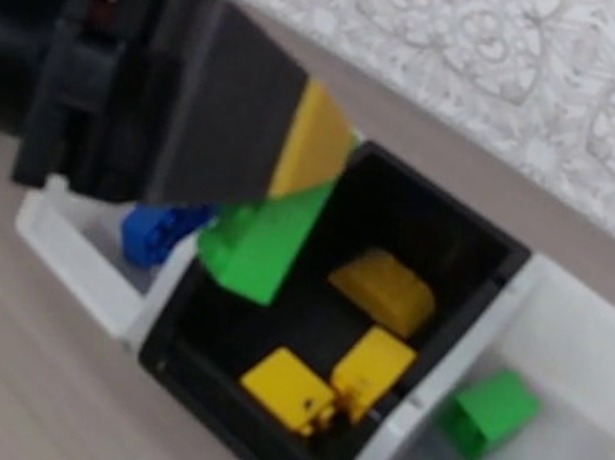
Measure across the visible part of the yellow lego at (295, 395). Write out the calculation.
Physical size ≈ 4.6 cm
Edge pixels: (260, 362), (326, 424)
Size in the image = √((326 − 260)² + (424 − 362)²) = 91 px
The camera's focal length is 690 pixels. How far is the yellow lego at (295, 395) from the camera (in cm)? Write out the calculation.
Distance = focal length × physical size ÷ size in the image = 690 × 4.6 ÷ 91 = 34.9 cm
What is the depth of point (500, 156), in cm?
59.0
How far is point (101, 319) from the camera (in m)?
0.349
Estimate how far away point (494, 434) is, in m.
0.333
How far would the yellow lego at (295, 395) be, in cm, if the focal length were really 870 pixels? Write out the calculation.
Distance = focal length × physical size ÷ size in the image = 870 × 4.6 ÷ 91 = 44.0 cm
